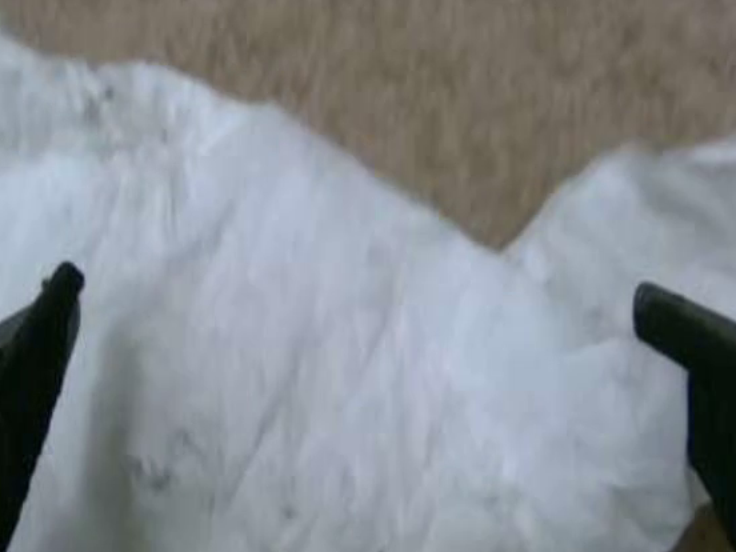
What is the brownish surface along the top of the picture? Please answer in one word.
Carpet
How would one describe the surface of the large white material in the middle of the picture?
The surface is wrinkled and creased, with a few faint grey marks.
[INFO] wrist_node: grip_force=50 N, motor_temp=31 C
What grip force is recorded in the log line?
The recorded grip force is 50 N.
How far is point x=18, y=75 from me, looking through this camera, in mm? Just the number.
143
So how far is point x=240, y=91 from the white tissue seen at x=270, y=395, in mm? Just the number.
64
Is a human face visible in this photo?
No, there is not.
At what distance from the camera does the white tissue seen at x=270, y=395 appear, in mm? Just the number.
125
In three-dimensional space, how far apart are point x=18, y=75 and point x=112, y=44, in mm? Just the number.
26
